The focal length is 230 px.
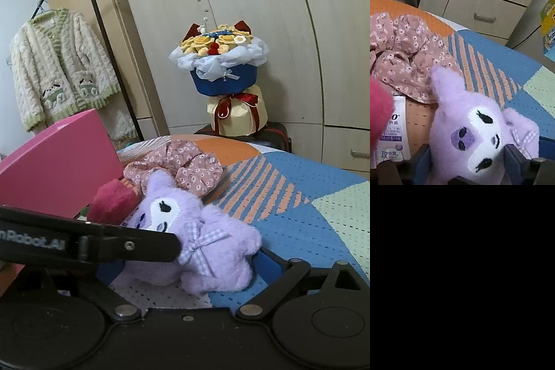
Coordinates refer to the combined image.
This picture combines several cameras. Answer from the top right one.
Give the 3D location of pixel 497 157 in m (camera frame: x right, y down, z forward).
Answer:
(0.023, 0.042, 0.146)

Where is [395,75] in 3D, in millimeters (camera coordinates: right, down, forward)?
(-51, -13, 173)

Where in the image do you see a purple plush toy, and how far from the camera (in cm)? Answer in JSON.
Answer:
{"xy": [476, 133], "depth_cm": 14.4}

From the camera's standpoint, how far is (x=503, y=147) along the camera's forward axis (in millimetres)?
149

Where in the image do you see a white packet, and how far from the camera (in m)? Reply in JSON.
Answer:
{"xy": [394, 139], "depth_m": 0.163}

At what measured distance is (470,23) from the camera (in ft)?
3.20

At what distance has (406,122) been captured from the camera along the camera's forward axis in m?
0.19

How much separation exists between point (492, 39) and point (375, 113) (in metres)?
0.98

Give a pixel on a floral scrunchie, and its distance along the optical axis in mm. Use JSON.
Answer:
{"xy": [394, 51], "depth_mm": 189}

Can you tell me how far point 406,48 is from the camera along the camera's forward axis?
0.20 metres

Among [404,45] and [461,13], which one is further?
[461,13]

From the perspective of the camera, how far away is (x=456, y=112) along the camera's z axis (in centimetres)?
15.0

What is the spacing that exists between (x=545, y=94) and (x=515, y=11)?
2.506 feet

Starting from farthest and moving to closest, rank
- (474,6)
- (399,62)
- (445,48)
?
(474,6) > (445,48) > (399,62)

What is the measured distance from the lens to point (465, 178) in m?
0.14

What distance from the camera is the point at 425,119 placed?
0.646ft

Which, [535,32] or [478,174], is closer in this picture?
[478,174]

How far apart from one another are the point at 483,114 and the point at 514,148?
0.099 ft

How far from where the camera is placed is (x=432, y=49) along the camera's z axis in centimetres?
22.2

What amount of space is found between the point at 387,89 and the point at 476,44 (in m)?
0.18
